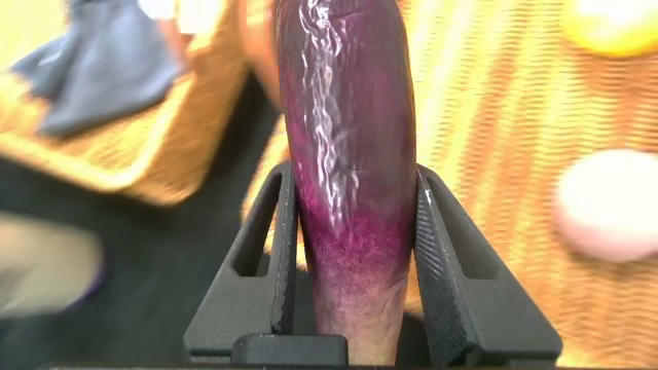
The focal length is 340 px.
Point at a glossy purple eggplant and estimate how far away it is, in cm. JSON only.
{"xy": [350, 153], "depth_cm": 9.7}
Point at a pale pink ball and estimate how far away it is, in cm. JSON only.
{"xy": [612, 200], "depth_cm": 18.9}
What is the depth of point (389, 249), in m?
0.10
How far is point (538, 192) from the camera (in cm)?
23.9
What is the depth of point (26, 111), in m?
0.34
